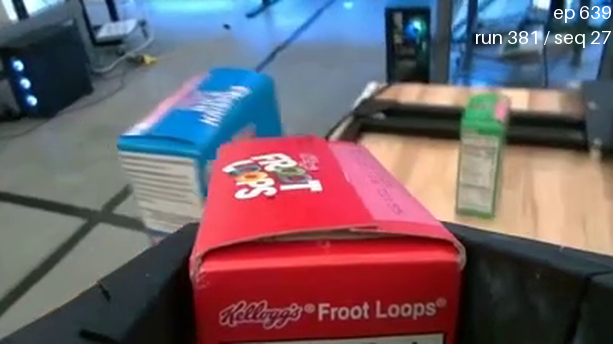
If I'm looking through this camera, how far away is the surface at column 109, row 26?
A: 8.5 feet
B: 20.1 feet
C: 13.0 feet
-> C
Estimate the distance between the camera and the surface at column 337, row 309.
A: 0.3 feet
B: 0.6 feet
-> A
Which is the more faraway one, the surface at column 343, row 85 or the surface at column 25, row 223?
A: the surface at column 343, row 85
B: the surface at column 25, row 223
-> A
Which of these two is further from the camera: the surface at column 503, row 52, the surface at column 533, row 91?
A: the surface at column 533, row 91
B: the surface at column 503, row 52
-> B
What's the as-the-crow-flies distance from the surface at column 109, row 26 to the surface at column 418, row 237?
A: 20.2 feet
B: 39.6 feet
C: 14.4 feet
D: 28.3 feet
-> C
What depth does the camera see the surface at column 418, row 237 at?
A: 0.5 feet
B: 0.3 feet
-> B
